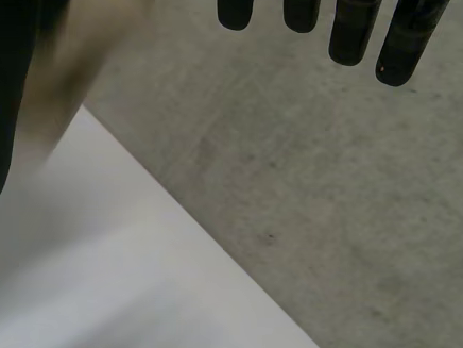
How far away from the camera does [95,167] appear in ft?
2.172

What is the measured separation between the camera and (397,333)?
25.29 inches

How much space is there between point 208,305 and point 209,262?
3.77 inches

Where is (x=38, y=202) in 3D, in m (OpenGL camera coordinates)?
(-0.235, -0.035, -0.502)

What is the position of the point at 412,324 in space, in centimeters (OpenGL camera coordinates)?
(27.3, -22.8, -63.4)

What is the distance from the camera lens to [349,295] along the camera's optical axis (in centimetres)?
66.5

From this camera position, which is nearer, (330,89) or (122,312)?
(122,312)

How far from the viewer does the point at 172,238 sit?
647 mm

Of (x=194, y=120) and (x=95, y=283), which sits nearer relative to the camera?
(x=95, y=283)

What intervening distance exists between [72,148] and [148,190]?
0.462ft

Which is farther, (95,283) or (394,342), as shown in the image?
(394,342)

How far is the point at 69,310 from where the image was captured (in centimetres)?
40.4

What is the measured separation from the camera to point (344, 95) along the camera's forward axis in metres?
0.645

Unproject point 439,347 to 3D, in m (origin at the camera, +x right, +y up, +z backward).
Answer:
(0.308, -0.257, -0.623)

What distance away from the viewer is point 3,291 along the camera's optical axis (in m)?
0.371

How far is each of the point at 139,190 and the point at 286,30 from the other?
13.81 inches

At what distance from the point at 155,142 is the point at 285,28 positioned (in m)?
0.300

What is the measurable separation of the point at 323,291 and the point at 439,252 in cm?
18.3

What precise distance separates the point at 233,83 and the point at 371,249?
0.347 metres

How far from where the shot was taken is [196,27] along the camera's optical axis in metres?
0.723

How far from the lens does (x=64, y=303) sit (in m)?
0.406
